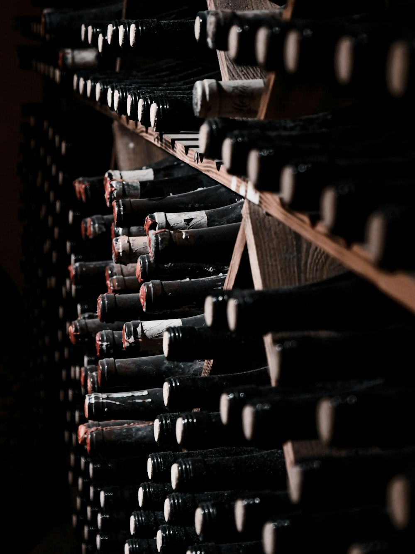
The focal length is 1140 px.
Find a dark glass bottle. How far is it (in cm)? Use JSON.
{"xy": [172, 204], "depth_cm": 129.2}
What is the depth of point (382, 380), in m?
0.832
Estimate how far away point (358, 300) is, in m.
0.870
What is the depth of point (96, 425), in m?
1.374
